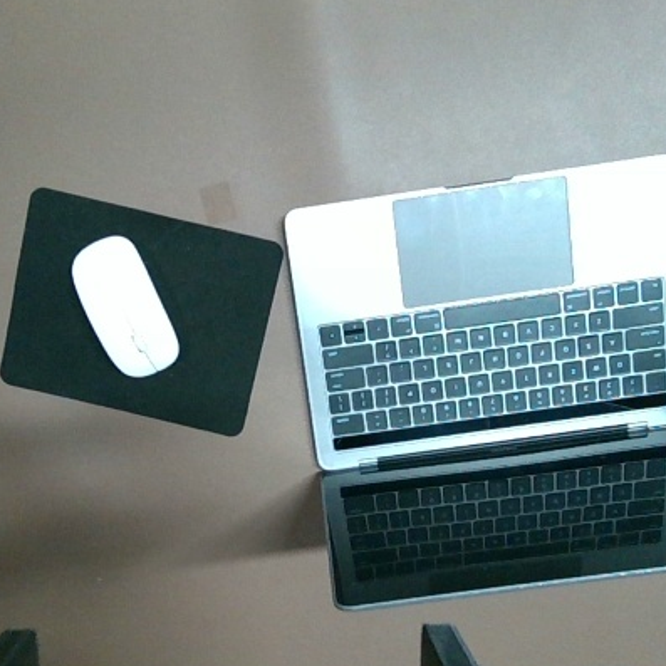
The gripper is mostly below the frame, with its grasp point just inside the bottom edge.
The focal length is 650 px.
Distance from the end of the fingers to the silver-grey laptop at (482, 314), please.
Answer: 410mm
